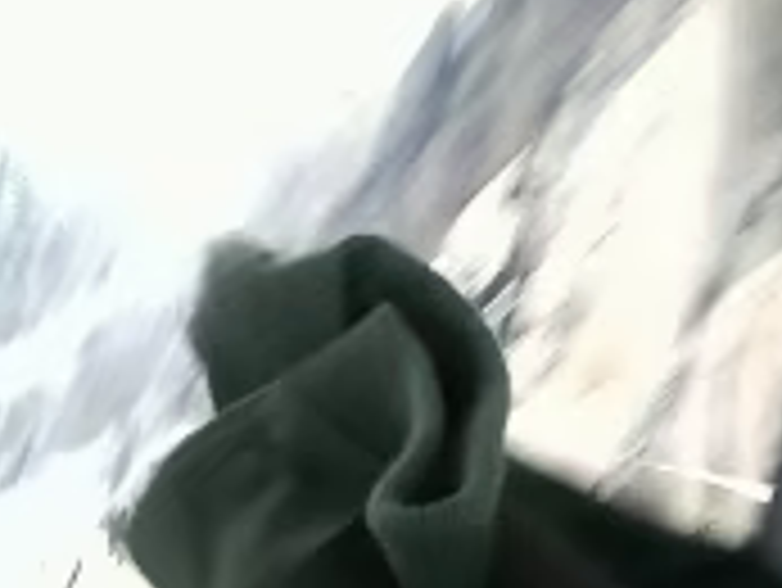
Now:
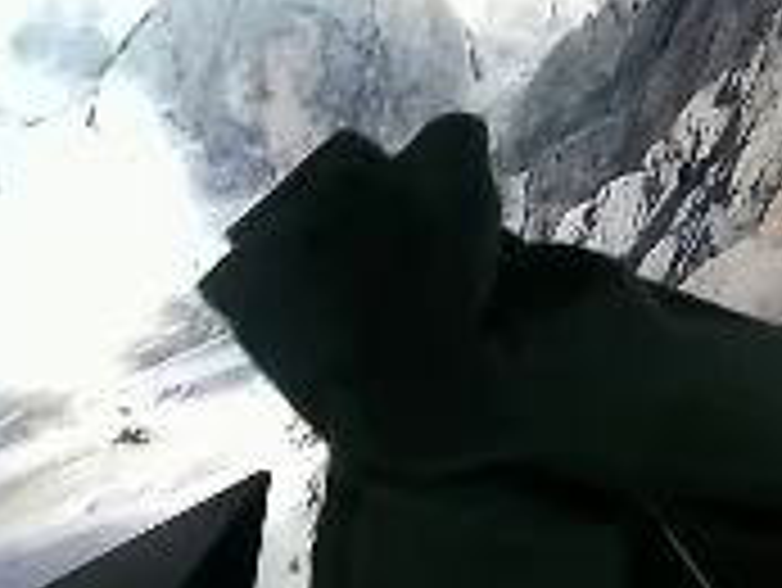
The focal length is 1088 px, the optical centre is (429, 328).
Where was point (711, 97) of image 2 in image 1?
[490, 214]
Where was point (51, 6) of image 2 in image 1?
out of view
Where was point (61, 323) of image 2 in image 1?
out of view
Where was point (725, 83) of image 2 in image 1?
[506, 195]
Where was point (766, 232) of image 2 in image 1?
[577, 374]
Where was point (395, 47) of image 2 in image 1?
[36, 190]
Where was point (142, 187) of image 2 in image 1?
out of view
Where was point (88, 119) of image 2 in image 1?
out of view
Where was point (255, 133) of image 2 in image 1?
out of view
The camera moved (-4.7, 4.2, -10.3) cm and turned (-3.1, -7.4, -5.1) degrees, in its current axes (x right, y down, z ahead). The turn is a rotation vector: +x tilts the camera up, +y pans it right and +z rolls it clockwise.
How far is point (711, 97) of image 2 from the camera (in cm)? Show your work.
Same point in image 1: (490, 214)
Lens distortion: small
Without the rotation = (490, 214) rotated by (3.1, 7.4, 5.1) degrees = (646, 164)
Disparity in y = 164 − 97 = 67 px
Pixels from centre = 164 − 328 = -164 px
Depth = (focal length × move down − pixels from centre × move ahead) ÷ disparity = (1088 × 4.2 − (-164) × (-10.3)) ÷ 67 = (4569.6 − 1689.2) ÷ 67 = 2880.4 ÷ 67 = 43.0 cm
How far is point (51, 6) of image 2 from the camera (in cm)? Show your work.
Same point in image 1: out of view, so can't triangulate
Estimated depth ≈ 33.8 cm
